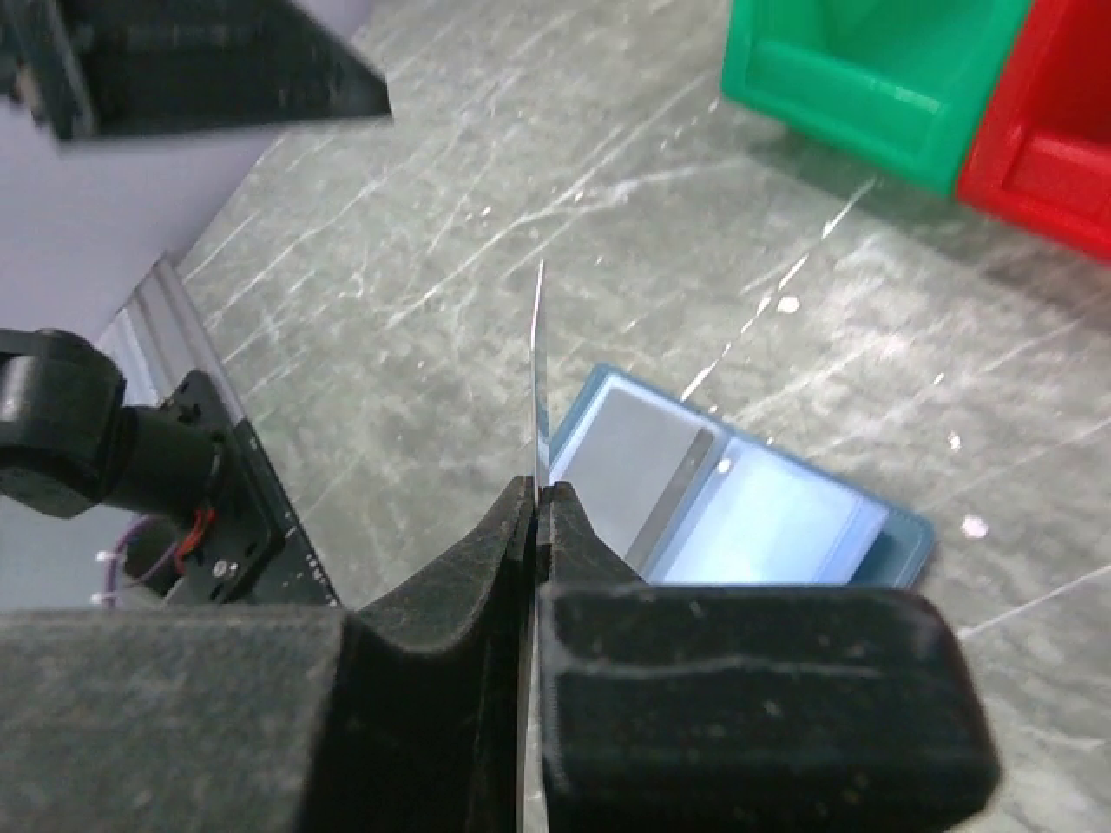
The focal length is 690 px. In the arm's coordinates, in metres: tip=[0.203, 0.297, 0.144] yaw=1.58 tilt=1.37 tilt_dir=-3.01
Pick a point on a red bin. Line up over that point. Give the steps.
Red bin: pixel (1035, 172)
Spot straight below the gripper: (746, 592)
Offset right in the picture ≈ 0.120 m
Offset up in the picture ≈ 0.111 m
Picture right, in the arm's axes = (cos(yaw), sin(yaw)) = (cos(1.58), sin(1.58)) = (-0.009, 1.000)
Picture up, in the arm's axes = (-sin(yaw), cos(yaw)) = (-1.000, -0.009)
Move = offset right × picture right + offset up × picture up = 0.120 × (-0.009, 1.000) + 0.111 × (-1.000, -0.009) = (-0.112, 0.119) m
Target = tip + move = (0.203, 0.297) + (-0.112, 0.119) = (0.091, 0.416) m
Length of the move = √((-0.112)² + 0.119²) = 0.163 m
Lined up before the move (within 0.02 m)? 0.163 ≥ 0.02, so no
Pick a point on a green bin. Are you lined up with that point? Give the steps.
Green bin: pixel (795, 59)
Spot straight below the gripper: (746, 592)
Offset right in the picture ≈ 0.059 m
Offset up in the picture ≈ 0.197 m
Picture right, in the arm's axes = (cos(yaw), sin(yaw)) = (cos(1.58), sin(1.58)) = (-0.009, 1.000)
Picture up, in the arm's axes = (-sin(yaw), cos(yaw)) = (-1.000, -0.009)
Move = offset right × picture right + offset up × picture up = 0.059 × (-0.009, 1.000) + 0.197 × (-1.000, -0.009) = (-0.198, 0.057) m
Target = tip + move = (0.203, 0.297) + (-0.198, 0.057) = (0.005, 0.354) m
Length of the move = √((-0.198)² + 0.057²) = 0.206 m
Lined up (within 0.02 m)? 0.206 ≥ 0.02, so no
